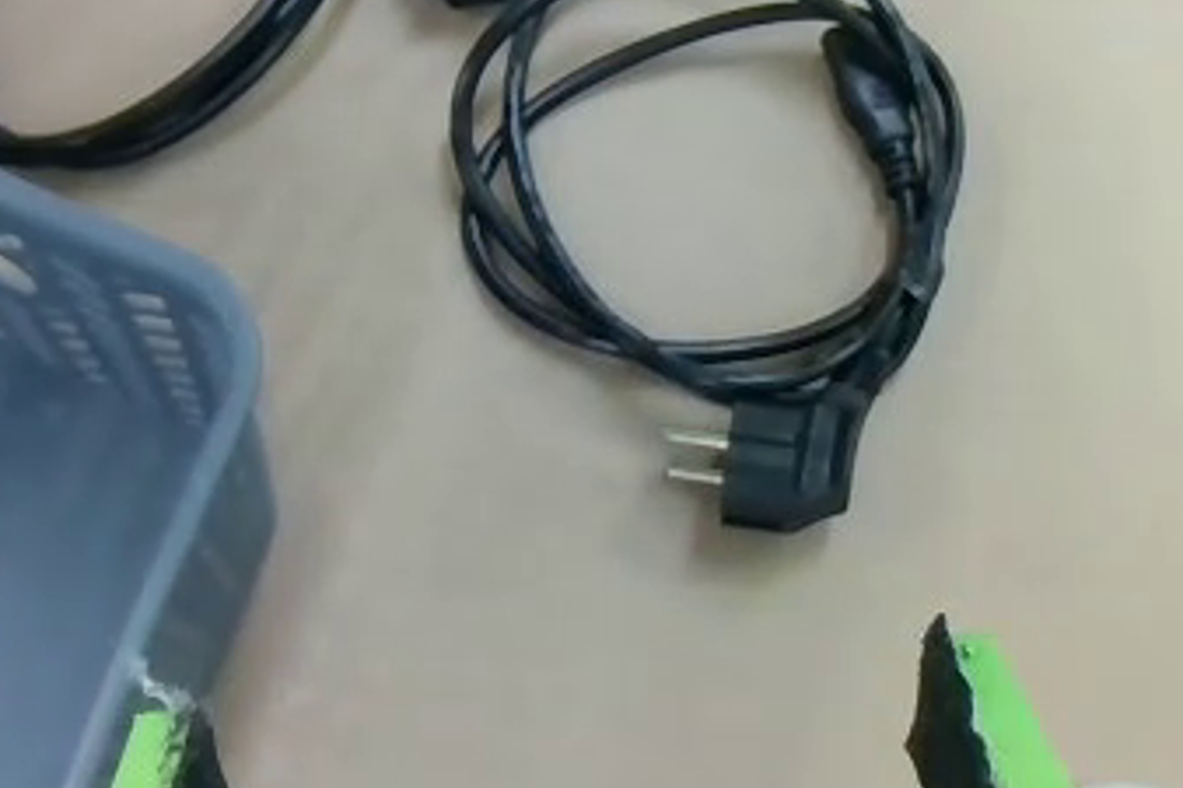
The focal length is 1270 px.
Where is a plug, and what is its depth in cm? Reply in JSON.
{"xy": [782, 471], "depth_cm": 33.5}
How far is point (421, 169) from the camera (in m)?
0.384
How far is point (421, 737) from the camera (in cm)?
33.1
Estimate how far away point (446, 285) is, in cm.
37.3
